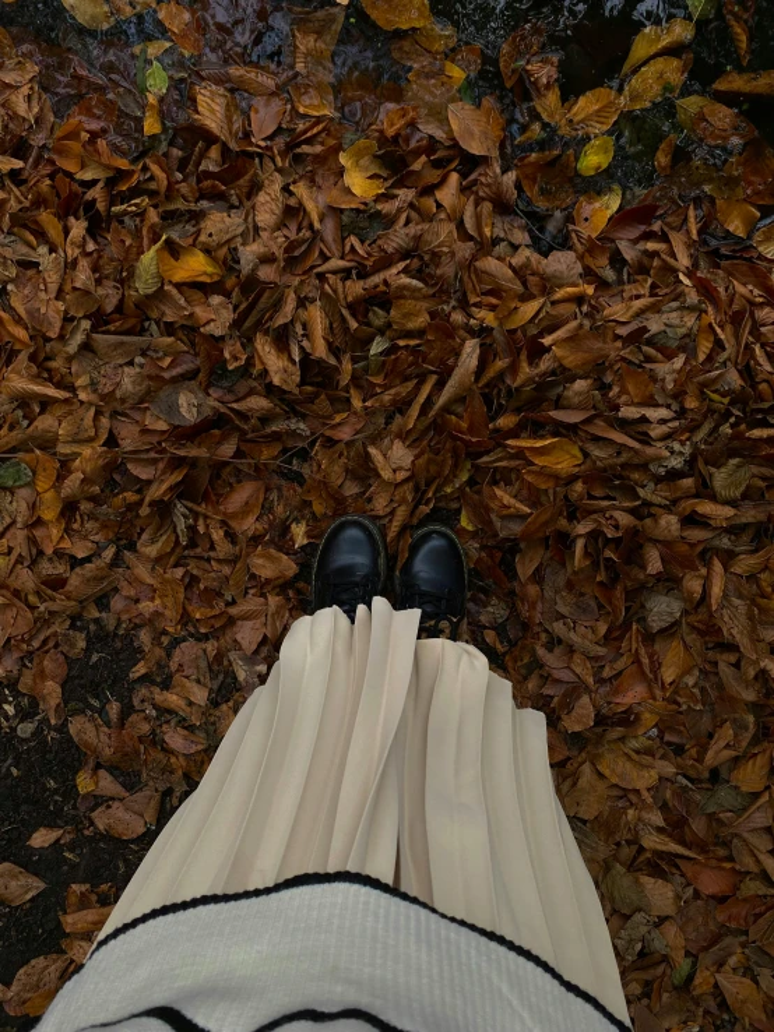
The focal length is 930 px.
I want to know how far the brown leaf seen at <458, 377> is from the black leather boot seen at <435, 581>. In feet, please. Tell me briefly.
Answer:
Somewhere around 1.0 ft.
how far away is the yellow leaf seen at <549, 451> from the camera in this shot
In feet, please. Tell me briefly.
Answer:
4.3 ft, roughly.
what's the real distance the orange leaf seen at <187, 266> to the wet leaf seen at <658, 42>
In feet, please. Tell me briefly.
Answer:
roughly 2.5 ft
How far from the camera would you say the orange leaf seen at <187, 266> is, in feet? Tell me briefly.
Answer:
Roughly 4.3 ft.
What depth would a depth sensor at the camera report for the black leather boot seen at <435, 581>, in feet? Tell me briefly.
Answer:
4.5 ft, roughly.
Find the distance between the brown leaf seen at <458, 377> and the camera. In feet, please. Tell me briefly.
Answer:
Estimated at 4.2 ft.
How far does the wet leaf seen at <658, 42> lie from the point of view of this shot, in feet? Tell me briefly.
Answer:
4.6 ft from the camera.
